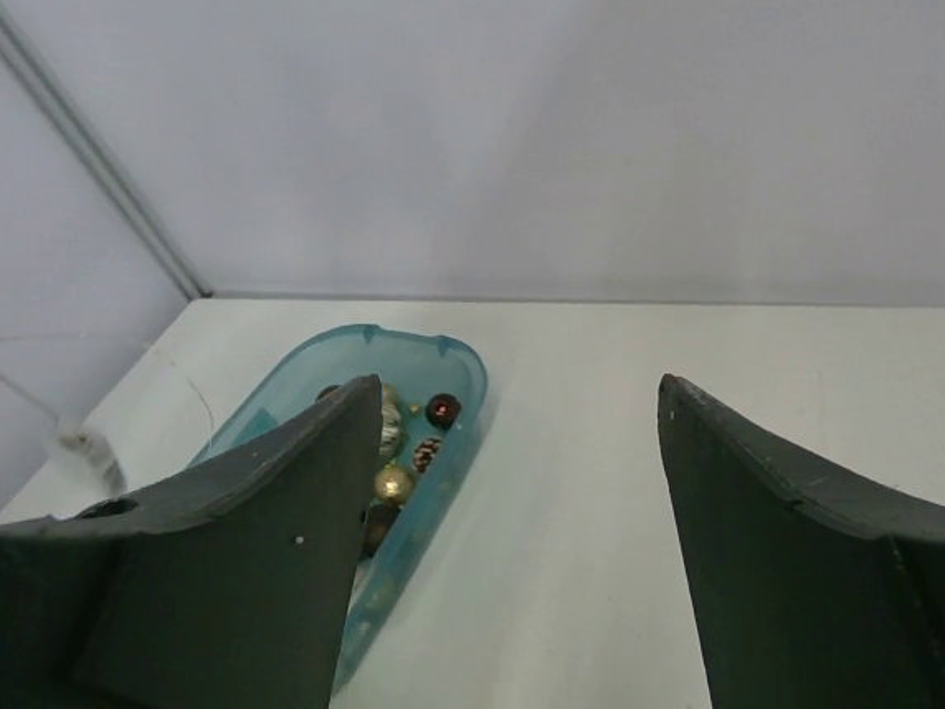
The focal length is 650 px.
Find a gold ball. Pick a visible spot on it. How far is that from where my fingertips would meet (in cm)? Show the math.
Where the fingertips would meet: pixel (517, 389), depth ≈ 14.9 cm
Gold ball: pixel (392, 485), depth ≈ 59.5 cm
Forward = object depth - fingertip depth = 59.5 - 14.9 = 44.6 cm
Right of the fingertips ≈ -11.9 cm
Down from the fingertips ≈ 13.9 cm
Straight-line distance = √(forward² + right² + down²) = √(44.6² + (-11.9)² + 13.9²) = 48.2 cm
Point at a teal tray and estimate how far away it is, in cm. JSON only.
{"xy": [422, 366], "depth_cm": 67.3}
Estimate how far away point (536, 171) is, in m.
0.680
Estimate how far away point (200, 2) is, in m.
0.656
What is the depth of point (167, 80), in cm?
74.1
